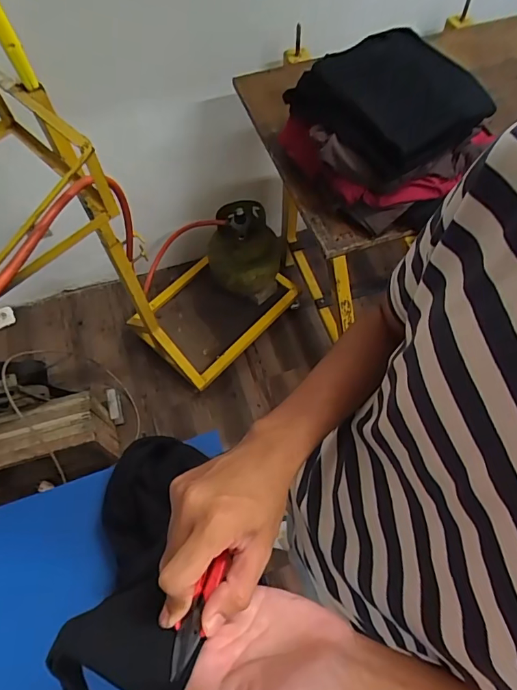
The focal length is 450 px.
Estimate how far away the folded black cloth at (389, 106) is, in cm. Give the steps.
Edge pixels: (330, 53), (435, 158)
Actual size ≈ 28.2 cm
Size in pixels = sqrt((435 - 330)^2 + (158 - 53)^2) = 148 px
Depth = focal length * actual size / size in pixels = 450 * 28.2 / 148 = 85.7 cm
